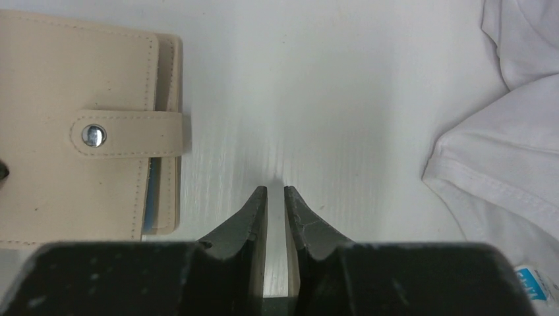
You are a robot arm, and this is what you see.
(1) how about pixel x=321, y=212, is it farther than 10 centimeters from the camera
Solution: yes
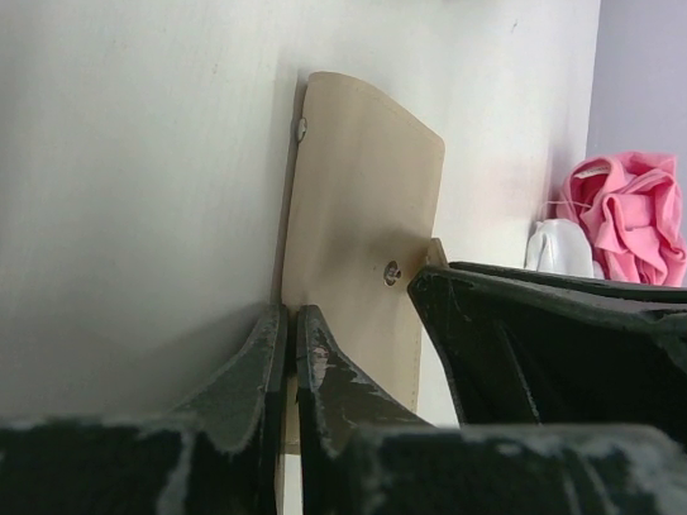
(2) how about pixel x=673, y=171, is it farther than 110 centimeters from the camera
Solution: no
